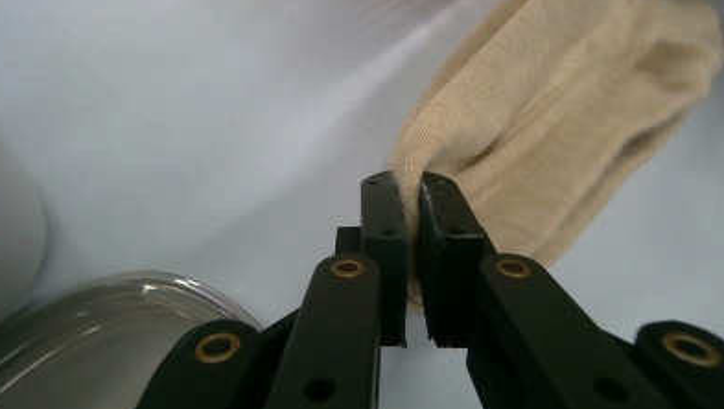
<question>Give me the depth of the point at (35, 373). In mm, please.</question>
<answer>Close to 88 millimeters.</answer>
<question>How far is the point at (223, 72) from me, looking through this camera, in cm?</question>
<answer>Approximately 12.6 centimeters.</answer>
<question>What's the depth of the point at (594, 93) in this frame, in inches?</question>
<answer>The depth is 5.8 inches.</answer>
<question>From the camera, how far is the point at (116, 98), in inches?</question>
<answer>Its depth is about 4.6 inches.</answer>
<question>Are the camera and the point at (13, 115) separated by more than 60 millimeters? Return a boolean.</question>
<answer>True</answer>
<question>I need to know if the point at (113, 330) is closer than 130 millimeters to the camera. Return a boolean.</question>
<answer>True</answer>
